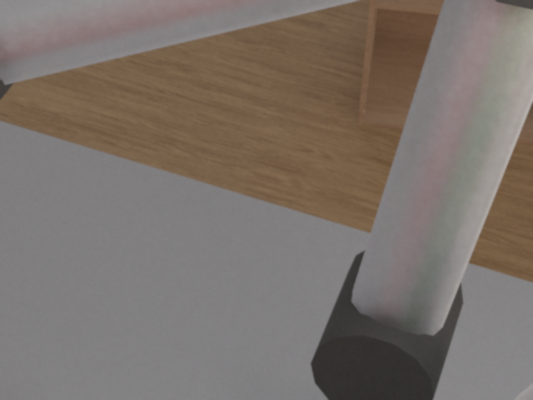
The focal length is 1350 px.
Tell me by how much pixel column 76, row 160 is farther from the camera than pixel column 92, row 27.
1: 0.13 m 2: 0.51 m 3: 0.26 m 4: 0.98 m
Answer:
2: 0.51 m
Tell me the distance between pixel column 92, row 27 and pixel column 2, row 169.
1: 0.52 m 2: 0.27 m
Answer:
1: 0.52 m
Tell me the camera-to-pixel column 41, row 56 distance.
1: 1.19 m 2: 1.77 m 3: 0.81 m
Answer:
3: 0.81 m
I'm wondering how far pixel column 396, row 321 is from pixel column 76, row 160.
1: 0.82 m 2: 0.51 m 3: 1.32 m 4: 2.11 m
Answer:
2: 0.51 m
